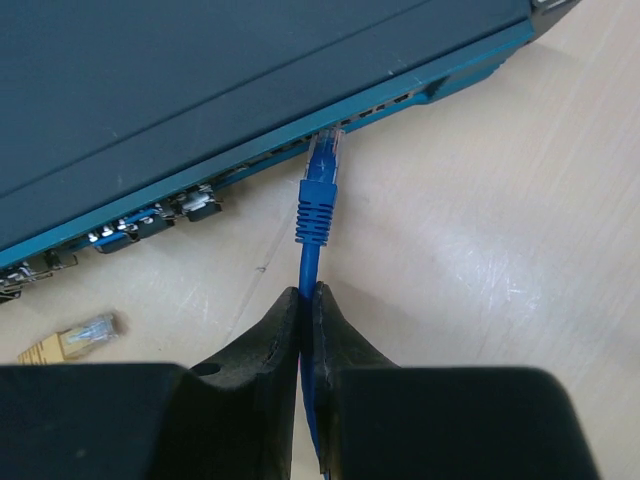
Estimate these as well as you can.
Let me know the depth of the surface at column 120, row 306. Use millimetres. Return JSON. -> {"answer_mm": 175}
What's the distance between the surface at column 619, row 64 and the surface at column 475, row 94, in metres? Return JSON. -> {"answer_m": 0.055}
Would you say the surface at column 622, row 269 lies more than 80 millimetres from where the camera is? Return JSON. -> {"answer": true}
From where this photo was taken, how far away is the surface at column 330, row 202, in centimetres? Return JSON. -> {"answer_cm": 13.7}
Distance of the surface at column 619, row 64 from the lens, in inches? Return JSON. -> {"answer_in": 6.0}
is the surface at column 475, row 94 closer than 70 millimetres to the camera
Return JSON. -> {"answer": false}
